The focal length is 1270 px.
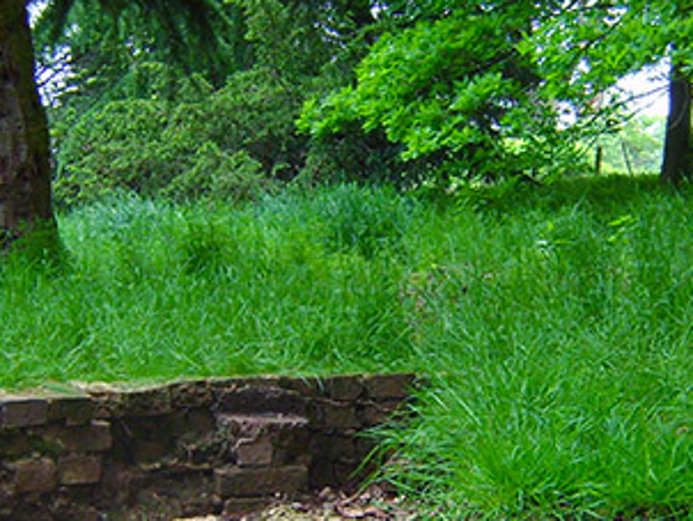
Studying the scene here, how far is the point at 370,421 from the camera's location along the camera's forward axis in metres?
6.19

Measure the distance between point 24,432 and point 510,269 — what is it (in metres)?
2.75

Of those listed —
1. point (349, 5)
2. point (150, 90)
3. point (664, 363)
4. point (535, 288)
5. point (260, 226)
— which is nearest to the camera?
point (664, 363)

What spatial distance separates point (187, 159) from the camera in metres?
13.8

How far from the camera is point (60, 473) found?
226 inches

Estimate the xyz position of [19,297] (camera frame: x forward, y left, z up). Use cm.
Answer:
(673, 171, -20)

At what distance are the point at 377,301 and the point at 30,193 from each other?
2.23m

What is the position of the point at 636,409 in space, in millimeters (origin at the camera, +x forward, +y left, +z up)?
(4933, -1143, -586)

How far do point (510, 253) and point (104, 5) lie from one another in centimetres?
338

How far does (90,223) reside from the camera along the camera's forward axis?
1037cm

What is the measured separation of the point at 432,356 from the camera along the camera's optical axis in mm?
6267

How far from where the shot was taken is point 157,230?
925 cm

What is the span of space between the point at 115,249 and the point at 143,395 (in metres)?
2.36

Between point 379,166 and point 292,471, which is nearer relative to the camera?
point 292,471

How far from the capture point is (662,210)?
327 inches

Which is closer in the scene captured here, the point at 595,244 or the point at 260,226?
the point at 595,244

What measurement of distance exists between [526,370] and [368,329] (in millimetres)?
1359

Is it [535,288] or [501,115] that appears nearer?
[535,288]

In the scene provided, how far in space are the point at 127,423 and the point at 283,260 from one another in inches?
86.0

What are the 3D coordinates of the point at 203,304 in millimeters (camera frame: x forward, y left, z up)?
(6873, 768, -240)

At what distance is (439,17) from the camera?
1045 cm

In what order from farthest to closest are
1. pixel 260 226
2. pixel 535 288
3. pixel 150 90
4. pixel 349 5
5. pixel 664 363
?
pixel 150 90 > pixel 349 5 > pixel 260 226 > pixel 535 288 > pixel 664 363

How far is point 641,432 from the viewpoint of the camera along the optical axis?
15.6ft
